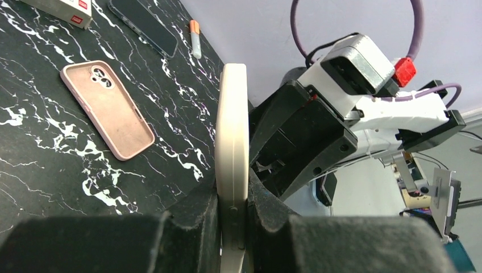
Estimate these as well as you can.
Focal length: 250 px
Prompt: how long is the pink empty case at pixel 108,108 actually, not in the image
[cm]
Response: 15.3

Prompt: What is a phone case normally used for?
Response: protecting a phone

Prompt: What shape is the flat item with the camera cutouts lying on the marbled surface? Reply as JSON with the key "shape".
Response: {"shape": "rectangle with rounded corners"}

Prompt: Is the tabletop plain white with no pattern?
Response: No, the tabletop is black with white marble-like veins.

